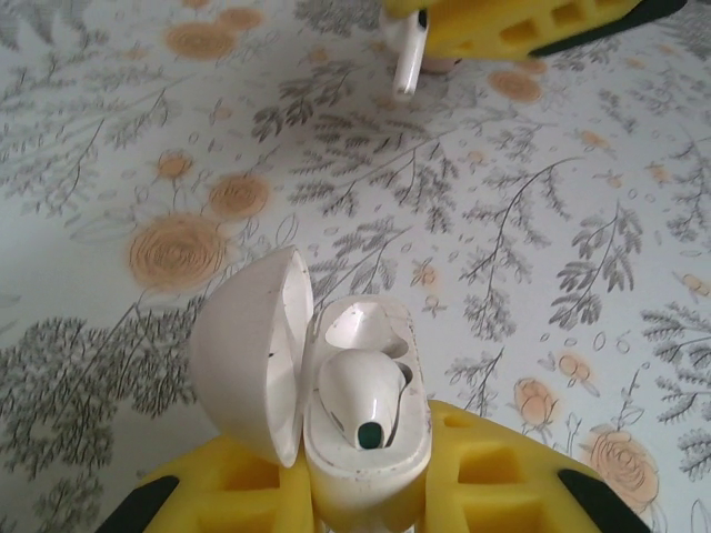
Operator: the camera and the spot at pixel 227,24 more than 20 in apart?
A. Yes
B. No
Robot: B
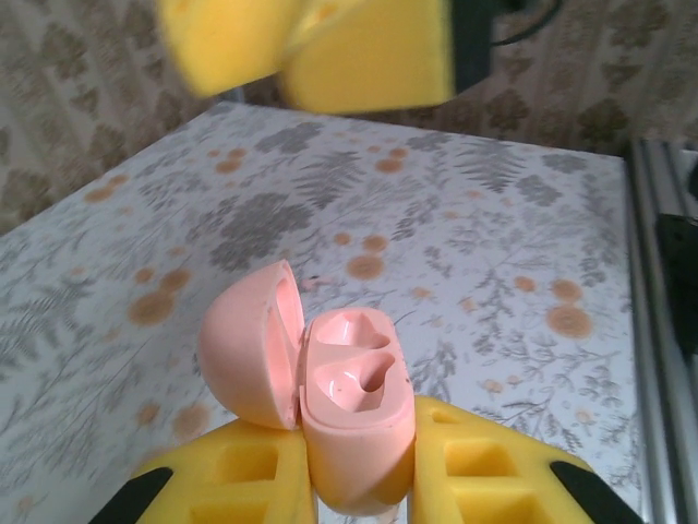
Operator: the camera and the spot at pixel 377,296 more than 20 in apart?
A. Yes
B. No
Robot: B
